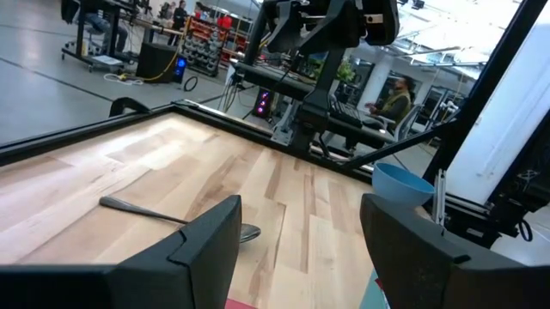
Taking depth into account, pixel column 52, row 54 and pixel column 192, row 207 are 5.22 m apart.
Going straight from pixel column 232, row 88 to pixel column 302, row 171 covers 0.85 m.
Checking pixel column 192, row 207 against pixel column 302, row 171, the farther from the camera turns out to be pixel column 302, row 171.
